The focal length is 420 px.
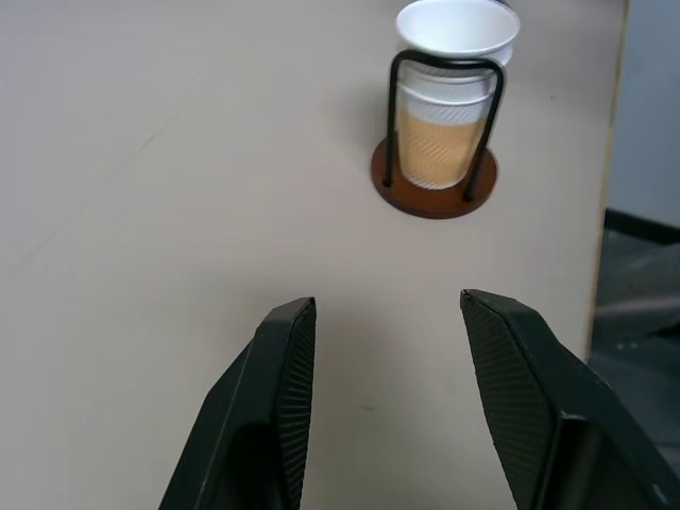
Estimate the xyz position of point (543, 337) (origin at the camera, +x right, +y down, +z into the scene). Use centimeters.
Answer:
(3.5, 1.4, 7.2)

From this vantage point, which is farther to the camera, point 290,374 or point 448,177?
point 448,177

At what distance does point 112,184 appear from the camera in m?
0.339

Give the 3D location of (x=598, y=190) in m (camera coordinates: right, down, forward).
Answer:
(0.208, -0.053, 0.333)

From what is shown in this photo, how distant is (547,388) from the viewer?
0.062 metres

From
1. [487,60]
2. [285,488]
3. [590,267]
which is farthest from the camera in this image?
[590,267]

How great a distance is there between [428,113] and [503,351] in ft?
0.716

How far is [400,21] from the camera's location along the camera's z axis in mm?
243

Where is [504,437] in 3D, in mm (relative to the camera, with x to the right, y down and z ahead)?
(30, 33, 76)

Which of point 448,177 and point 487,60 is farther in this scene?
point 448,177

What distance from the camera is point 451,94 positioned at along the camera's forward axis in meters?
0.248

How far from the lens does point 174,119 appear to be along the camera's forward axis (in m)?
0.381

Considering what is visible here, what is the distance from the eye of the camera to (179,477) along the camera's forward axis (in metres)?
0.060

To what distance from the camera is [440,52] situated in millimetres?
231

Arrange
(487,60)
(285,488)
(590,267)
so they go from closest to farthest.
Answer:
(285,488), (487,60), (590,267)

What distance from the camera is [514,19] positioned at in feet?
0.773

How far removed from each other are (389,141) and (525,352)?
0.830 ft

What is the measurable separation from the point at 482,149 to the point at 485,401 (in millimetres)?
233

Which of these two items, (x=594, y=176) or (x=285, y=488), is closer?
(x=285, y=488)

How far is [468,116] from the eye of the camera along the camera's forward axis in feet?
0.860

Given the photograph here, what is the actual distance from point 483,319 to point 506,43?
7.98 inches
